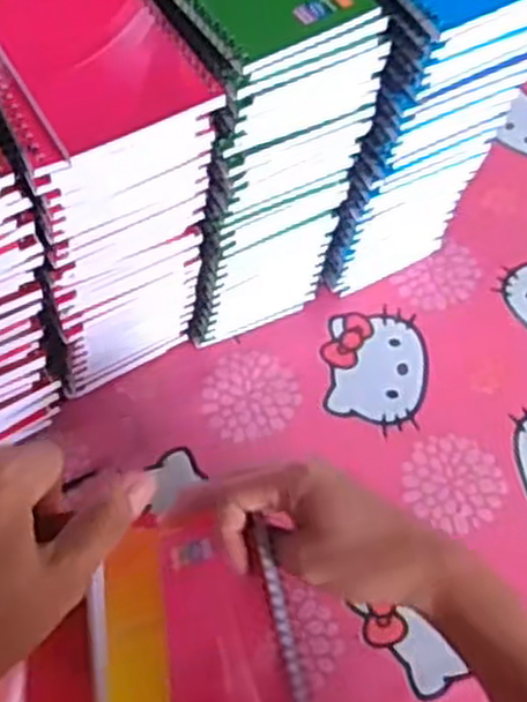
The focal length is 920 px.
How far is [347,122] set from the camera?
50.4 centimetres

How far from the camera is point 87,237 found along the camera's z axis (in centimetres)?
45.8

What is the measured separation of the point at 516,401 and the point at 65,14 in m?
0.40

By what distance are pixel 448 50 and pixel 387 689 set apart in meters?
0.36

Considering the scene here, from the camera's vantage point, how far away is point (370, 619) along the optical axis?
0.58 m

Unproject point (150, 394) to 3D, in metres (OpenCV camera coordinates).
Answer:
(-0.079, 0.028, 0.630)

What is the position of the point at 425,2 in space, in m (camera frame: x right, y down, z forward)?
(0.078, -0.170, 0.446)

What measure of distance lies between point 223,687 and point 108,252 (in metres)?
0.23

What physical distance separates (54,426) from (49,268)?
0.17 m

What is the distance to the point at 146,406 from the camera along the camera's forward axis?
625mm

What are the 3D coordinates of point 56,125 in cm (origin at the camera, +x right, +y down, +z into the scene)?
(-9.3, -10.2, 39.8)

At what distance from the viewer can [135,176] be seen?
429 millimetres

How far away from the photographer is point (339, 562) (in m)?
0.48

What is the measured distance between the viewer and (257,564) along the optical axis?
0.50 metres

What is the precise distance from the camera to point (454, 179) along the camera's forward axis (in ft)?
2.01

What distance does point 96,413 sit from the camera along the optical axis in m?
0.62

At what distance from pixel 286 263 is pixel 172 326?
0.09 metres

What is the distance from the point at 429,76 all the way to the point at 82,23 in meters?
0.18
